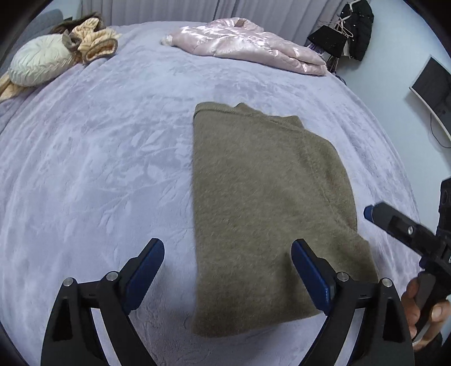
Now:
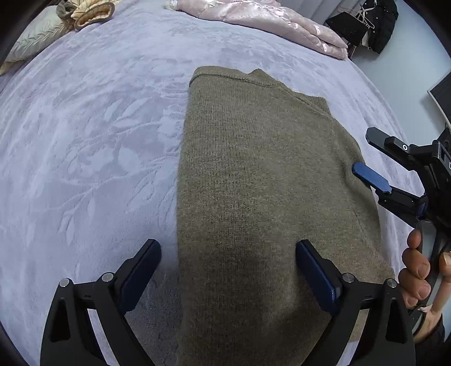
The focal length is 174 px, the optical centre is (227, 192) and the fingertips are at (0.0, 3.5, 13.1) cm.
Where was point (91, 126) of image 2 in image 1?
[122, 150]
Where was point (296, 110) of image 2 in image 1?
[270, 130]
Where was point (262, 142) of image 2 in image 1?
[243, 153]
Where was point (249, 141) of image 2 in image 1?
[234, 153]
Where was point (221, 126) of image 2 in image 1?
[216, 145]
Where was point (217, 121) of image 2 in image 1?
[214, 142]
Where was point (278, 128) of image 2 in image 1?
[256, 144]
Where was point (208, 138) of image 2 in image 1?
[209, 153]
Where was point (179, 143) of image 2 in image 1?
[191, 161]
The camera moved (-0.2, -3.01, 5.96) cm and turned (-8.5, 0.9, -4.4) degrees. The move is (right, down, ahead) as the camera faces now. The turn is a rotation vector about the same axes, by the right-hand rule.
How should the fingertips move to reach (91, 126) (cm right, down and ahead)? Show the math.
Same point in image 1: (122, 150)
Lens distortion: too large to triangulate
Depth by eye ≈ 12.7 cm
Right of the camera ≈ -13.7 cm
Down from the camera ≈ -6.7 cm
Offset = (right, down, depth) − fingertips = (-13.7, -6.7, 12.7) − (0.0, 3.5, 13.1) = (-13.7, -10.2, -0.4) cm
Between the fingers? no
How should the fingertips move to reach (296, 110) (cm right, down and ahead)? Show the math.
Same point in image 1: (270, 130)
Lens distortion: too large to triangulate
Depth by eye ≈ 15.1 cm
Right of the camera ≈ 6.9 cm
Down from the camera ≈ -8.2 cm
Offset = (right, down, depth) − fingertips = (6.9, -8.2, 15.1) − (0.0, 3.5, 13.1) = (6.9, -11.7, 2.0) cm
Between the fingers? no
